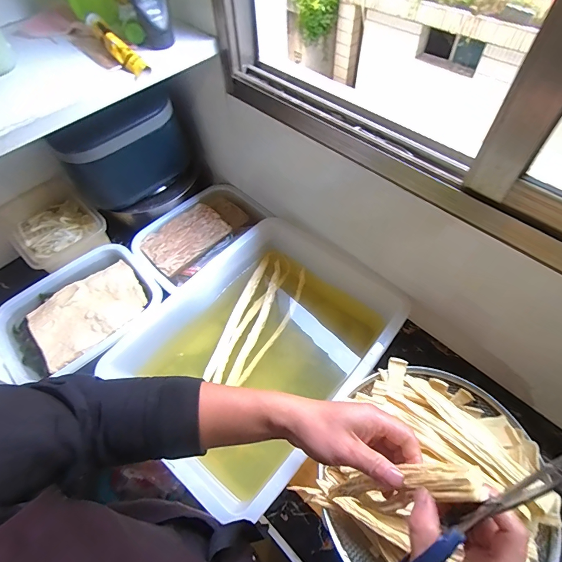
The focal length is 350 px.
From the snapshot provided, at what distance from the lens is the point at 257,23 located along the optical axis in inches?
22.55

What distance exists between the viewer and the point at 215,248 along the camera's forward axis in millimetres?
777

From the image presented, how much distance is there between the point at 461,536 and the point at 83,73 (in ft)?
2.29

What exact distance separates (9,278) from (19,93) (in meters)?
0.47

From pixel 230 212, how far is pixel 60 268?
398 millimetres

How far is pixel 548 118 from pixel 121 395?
0.52 m

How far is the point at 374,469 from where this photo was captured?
318 millimetres

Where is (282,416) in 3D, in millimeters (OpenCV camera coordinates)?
(1, 133, 342)

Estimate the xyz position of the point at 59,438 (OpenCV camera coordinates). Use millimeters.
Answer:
(-179, 127, 281)

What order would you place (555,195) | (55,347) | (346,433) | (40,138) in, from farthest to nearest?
(55,347)
(40,138)
(555,195)
(346,433)

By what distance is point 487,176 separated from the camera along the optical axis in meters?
0.43

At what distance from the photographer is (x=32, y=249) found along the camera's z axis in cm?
74.6

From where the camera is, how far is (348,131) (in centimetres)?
54.8

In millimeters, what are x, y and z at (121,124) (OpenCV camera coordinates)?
(-287, -282, 628)

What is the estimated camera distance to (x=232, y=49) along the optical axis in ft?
1.91

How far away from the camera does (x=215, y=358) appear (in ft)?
2.21

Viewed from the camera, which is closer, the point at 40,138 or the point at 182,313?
the point at 40,138

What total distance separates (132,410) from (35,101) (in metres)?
0.49

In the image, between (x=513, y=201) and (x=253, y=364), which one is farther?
(x=253, y=364)

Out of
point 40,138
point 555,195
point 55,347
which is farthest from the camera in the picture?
point 55,347

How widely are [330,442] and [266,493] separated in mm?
237

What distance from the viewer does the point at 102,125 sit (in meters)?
0.61

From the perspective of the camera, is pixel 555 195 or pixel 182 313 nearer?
pixel 555 195
